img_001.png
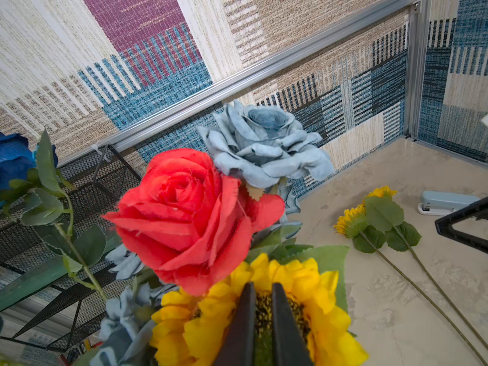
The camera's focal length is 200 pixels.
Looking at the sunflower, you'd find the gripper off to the left in this shot.
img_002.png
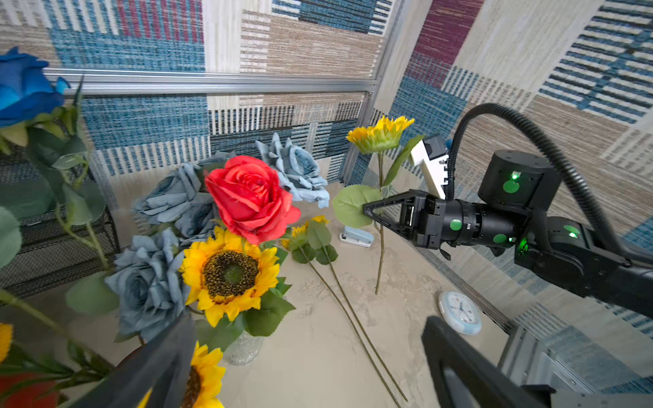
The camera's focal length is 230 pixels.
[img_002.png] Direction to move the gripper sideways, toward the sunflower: left.
